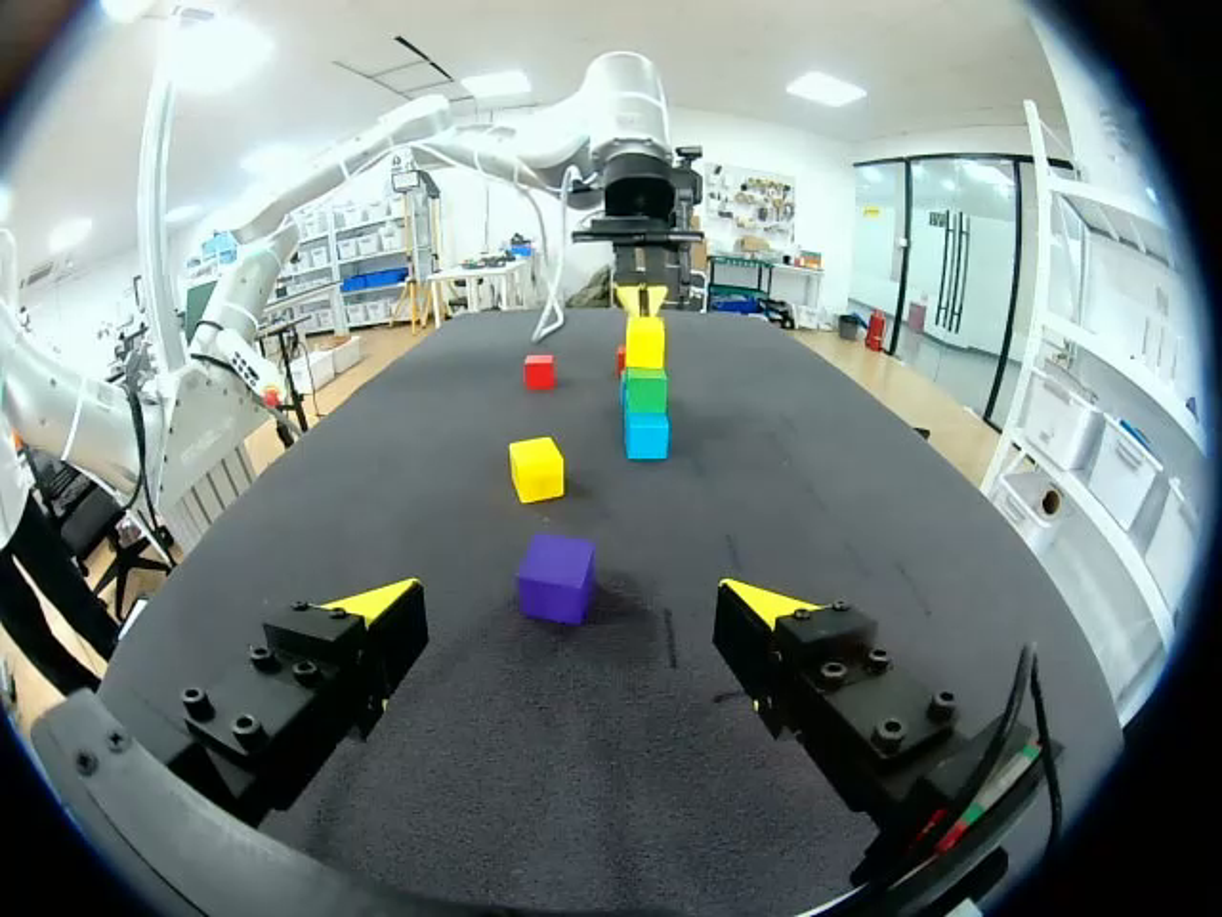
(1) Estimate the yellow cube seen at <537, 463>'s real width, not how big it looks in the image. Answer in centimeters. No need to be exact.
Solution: Roughly 3 centimeters.
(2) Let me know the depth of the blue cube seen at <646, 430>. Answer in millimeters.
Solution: Roughly 299 millimeters.
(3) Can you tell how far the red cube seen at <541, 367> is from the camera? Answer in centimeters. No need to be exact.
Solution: It's 43 centimeters away.
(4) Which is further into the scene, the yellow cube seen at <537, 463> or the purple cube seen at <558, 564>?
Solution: The yellow cube, it's more distant.
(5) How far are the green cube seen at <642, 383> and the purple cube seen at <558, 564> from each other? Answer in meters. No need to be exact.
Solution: I'd say 0.17 meters.
